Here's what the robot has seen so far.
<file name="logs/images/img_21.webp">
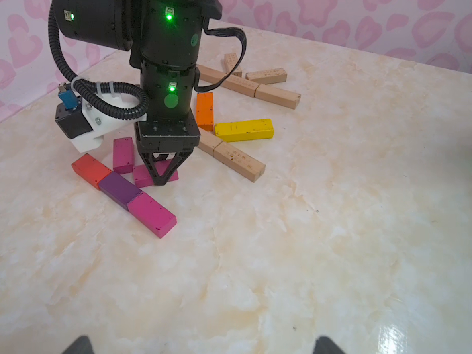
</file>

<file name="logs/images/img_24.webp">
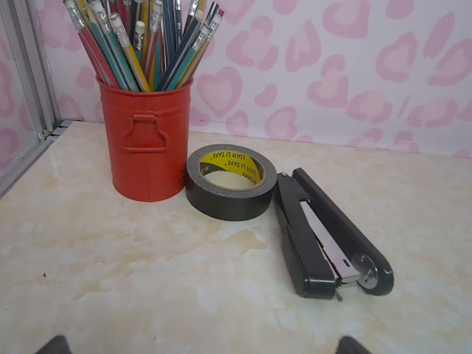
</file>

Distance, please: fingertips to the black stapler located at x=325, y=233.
Approximately 20.0 centimeters.
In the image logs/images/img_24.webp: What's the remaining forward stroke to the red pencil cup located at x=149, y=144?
It's 19.8 centimeters.
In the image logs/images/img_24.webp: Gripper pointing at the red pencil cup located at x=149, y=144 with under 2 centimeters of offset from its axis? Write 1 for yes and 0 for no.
0
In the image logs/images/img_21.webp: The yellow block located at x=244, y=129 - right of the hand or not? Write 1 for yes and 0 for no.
1
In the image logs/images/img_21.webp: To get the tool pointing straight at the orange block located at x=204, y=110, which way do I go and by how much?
The offset is 0.4 centimeters to the right and 0.3 centimeters up.
